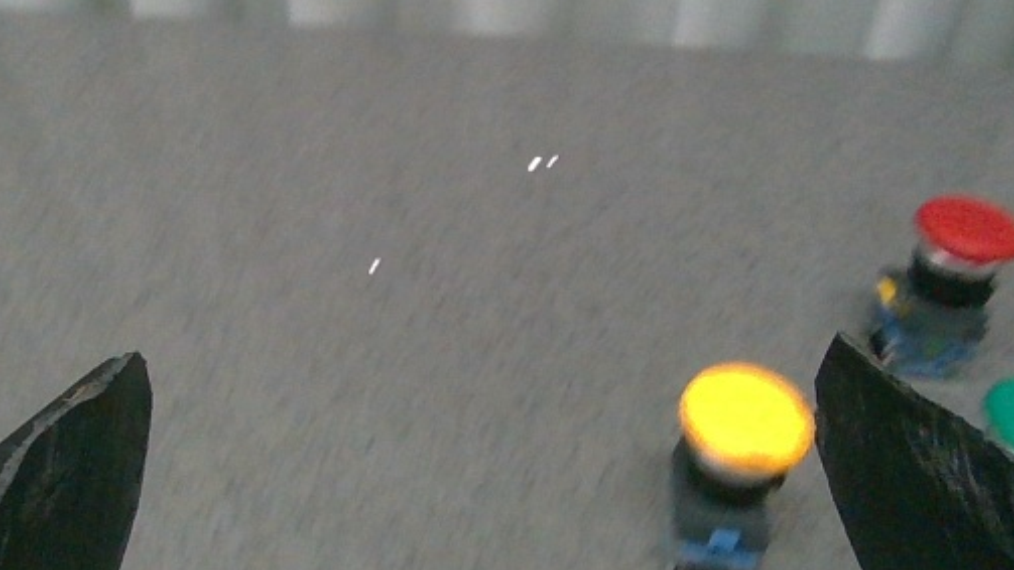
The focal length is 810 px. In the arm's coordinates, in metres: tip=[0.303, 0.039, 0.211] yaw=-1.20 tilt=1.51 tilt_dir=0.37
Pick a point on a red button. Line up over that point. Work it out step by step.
Red button: pixel (972, 230)
Spot straight below the gripper: below the image
Offset right in the image ~ 0.205 m
Offset up in the image ~ 0.171 m
Image right, in the arm's axes = (cos(yaw), sin(yaw)) = (cos(-1.20), sin(-1.20)) = (0.362, -0.932)
Image up, in the arm's axes = (-sin(yaw), cos(yaw)) = (0.932, 0.362)
Move = offset right * image right + offset up * image up = 0.205 * (0.362, -0.932) + 0.171 * (0.932, 0.362) = (0.234, -0.129) m
Target = tip + move = (0.303, 0.039) + (0.234, -0.129) = (0.537, -0.090) m
Distance to move = sqrt(0.234**2 + (-0.129)**2) = 0.267 m
Lined up to begin with (within 0.02 m)? 0.267 >= 0.02, so no
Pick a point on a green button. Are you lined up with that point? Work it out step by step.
Green button: pixel (1012, 403)
Spot straight below the gripper: below the image
Offset right in the image ~ 0.172 m
Offset up in the image ~ 0.093 m
Image right, in the arm's axes = (cos(yaw), sin(yaw)) = (cos(-1.20), sin(-1.20)) = (0.362, -0.932)
Image up, in the arm's axes = (-sin(yaw), cos(yaw)) = (0.932, 0.362)
Move = offset right * image right + offset up * image up = 0.172 * (0.362, -0.932) + 0.093 * (0.932, 0.362) = (0.149, -0.127) m
Target = tip + move = (0.303, 0.039) + (0.149, -0.127) = (0.452, -0.088) m
Distance to move = sqrt(0.149**2 + (-0.127)**2) = 0.196 m
Lined up (within 0.02 m)? 0.196 >= 0.02, so no
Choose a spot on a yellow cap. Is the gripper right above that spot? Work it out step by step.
Yellow cap: pixel (744, 417)
Spot straight below the gripper: below the image
Offset right in the image ~ 0.091 m
Offset up in the image ~ 0.091 m
Image right, in the arm's axes = (cos(yaw), sin(yaw)) = (cos(-1.20), sin(-1.20)) = (0.362, -0.932)
Image up, in the arm's axes = (-sin(yaw), cos(yaw)) = (0.932, 0.362)
Move = offset right * image right + offset up * image up = 0.091 * (0.362, -0.932) + 0.091 * (0.932, 0.362) = (0.118, -0.052) m
Target = tip + move = (0.303, 0.039) + (0.118, -0.052) = (0.421, -0.013) m
Distance to move = sqrt(0.118**2 + (-0.052)**2) = 0.129 m
Lined up (within 0.02 m)? 0.129 >= 0.02, so no
